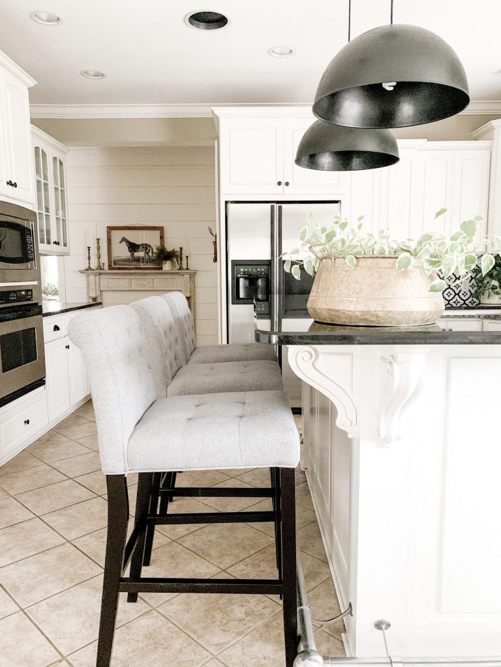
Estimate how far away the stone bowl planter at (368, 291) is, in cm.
124.6
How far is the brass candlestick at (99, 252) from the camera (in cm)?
544.1
